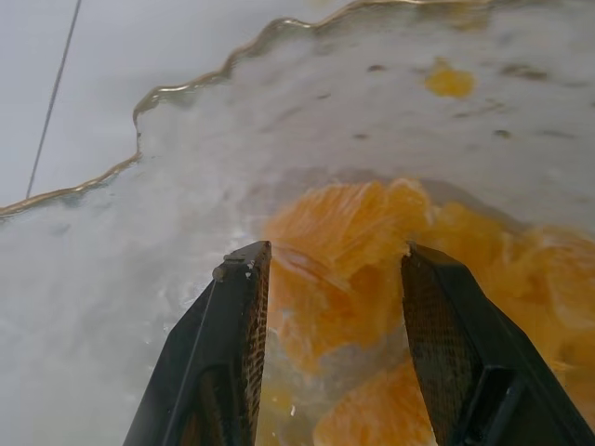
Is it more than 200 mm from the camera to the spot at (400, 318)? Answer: No.
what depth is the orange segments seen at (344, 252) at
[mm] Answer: 96 mm.
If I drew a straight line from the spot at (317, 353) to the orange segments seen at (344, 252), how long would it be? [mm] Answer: 30 mm.
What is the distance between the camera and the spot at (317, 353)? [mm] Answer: 102 mm.
